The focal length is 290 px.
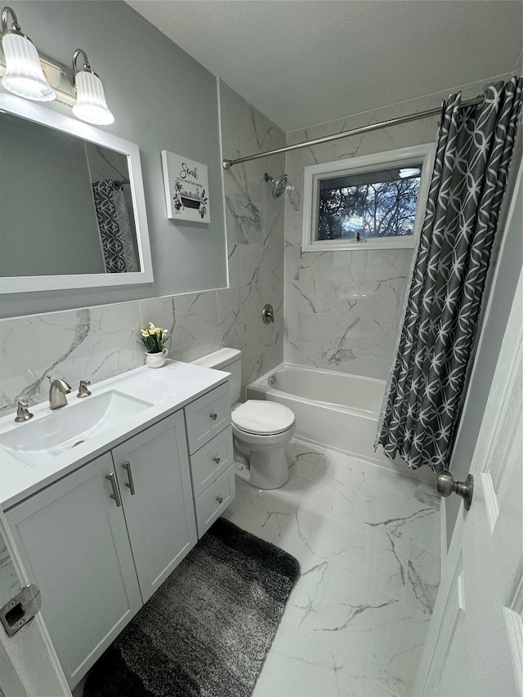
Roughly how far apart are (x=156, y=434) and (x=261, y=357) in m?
1.63

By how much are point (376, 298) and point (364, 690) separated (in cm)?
223

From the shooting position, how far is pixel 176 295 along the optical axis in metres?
1.67

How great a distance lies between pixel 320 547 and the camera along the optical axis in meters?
1.48

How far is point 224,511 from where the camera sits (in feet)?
5.37

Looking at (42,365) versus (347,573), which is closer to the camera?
(42,365)

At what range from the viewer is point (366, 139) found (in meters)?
2.17

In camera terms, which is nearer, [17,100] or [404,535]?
[17,100]

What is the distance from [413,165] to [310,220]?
84 centimetres

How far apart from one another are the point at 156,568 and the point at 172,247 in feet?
5.00

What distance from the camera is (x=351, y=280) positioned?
2480 mm

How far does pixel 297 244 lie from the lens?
8.68 feet

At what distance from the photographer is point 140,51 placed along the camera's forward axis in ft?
4.43

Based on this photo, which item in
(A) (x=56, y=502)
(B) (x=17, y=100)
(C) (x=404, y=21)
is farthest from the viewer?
(C) (x=404, y=21)

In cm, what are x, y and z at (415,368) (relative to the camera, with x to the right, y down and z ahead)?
(84, 11, 157)

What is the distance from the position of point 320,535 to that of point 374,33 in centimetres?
259

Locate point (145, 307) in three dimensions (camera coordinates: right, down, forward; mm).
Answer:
(-608, -213, 1500)

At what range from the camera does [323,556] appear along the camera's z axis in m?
1.44

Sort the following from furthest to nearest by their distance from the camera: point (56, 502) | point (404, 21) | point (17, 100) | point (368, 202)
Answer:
point (368, 202) → point (404, 21) → point (17, 100) → point (56, 502)

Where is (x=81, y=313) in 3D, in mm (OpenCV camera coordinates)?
(-771, -150, 1229)

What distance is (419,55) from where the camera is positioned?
1.58 m

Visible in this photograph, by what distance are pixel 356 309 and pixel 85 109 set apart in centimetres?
215

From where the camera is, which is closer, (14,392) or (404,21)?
(14,392)
